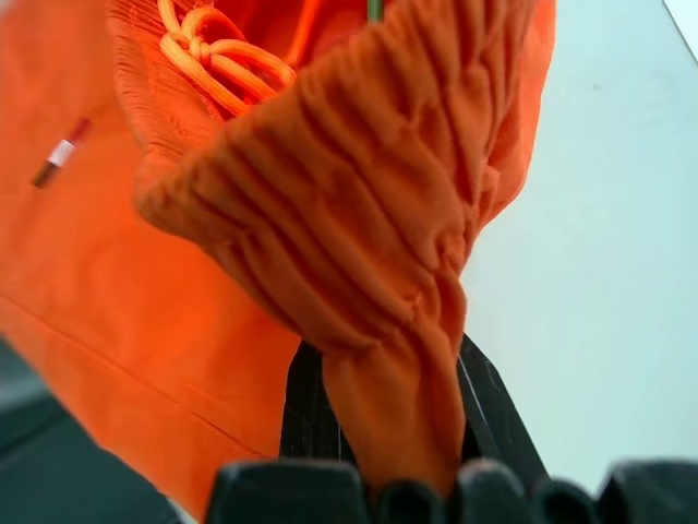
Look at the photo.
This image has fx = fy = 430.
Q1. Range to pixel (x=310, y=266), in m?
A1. 0.065

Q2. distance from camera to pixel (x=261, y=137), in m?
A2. 0.067

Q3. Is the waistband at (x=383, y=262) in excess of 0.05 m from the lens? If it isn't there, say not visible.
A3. Yes.

